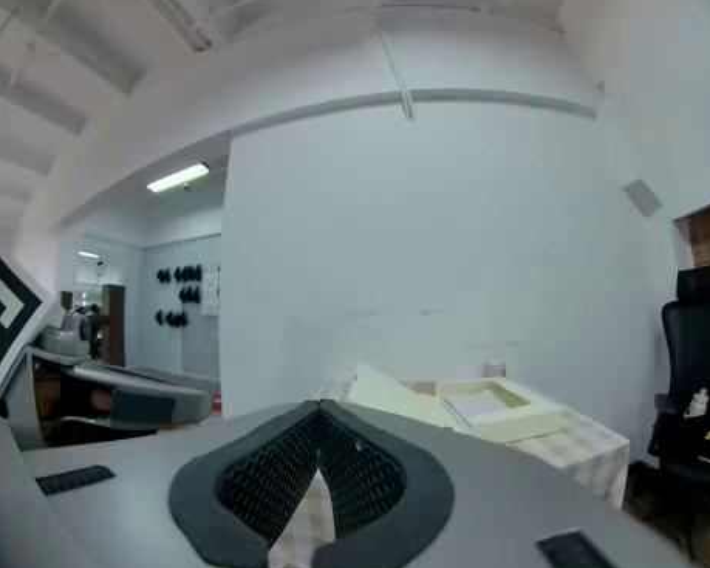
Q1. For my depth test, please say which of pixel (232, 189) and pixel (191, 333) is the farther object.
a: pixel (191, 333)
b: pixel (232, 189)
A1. a

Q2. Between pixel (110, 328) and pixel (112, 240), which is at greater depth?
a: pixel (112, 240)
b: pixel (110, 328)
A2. a

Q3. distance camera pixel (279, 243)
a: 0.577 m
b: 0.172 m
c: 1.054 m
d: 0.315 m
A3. c

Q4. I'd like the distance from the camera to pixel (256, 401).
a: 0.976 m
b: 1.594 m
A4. a

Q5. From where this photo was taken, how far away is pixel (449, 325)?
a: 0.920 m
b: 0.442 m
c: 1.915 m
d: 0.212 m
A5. a

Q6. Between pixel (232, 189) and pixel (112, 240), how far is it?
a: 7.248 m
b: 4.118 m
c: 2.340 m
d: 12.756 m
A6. b

